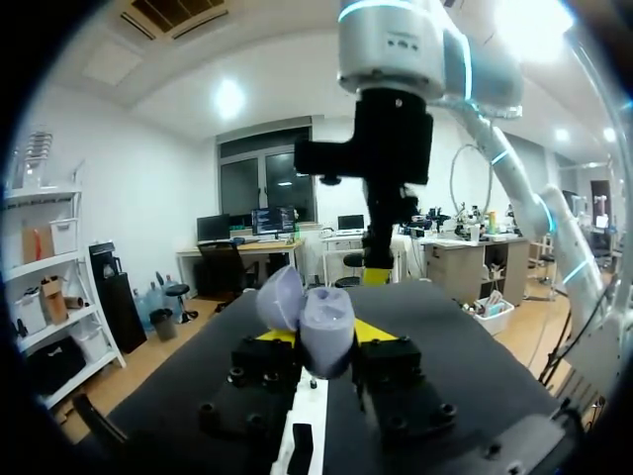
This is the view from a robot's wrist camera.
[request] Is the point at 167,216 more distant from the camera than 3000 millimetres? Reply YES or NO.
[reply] NO
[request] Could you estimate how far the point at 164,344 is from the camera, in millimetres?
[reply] 1327 millimetres
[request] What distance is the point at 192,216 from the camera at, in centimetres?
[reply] 263.4 centimetres
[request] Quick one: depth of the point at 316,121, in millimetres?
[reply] 2740 millimetres
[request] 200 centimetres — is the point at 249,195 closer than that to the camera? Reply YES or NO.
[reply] NO
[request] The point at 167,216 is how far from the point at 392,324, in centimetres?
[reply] 283.2 centimetres
